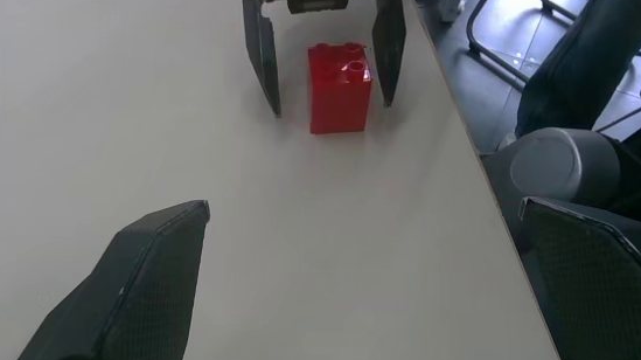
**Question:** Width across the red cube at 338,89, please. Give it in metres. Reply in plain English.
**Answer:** The estimated width of the red cube at 338,89 is 0.031 m.

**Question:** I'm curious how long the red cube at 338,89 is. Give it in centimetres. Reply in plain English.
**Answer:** Along its longest axis, the red cube at 338,89 measures 4.7 cm.

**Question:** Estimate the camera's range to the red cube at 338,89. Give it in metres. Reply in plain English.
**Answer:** The estimated depth of the red cube at 338,89 from the camera is 0.237 m.

